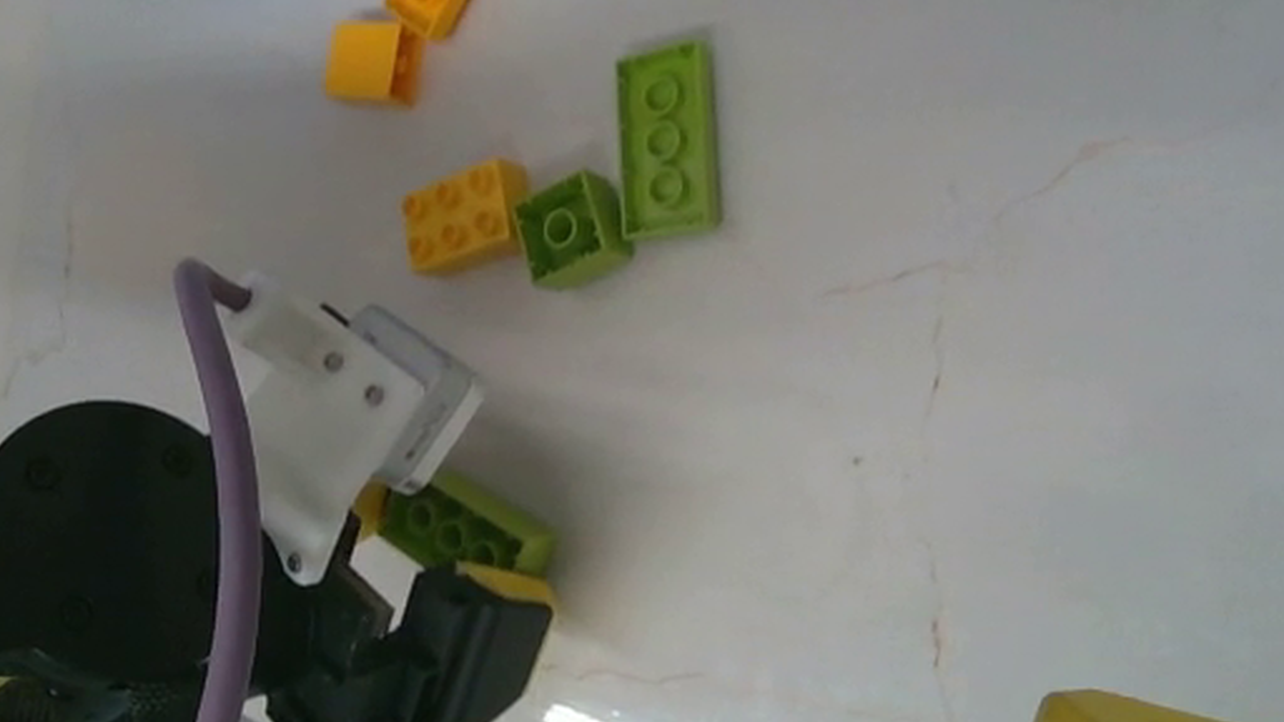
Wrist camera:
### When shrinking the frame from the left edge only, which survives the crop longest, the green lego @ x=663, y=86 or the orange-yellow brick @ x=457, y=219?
The green lego.

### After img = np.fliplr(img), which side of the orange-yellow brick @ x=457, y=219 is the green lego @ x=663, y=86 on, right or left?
Left.

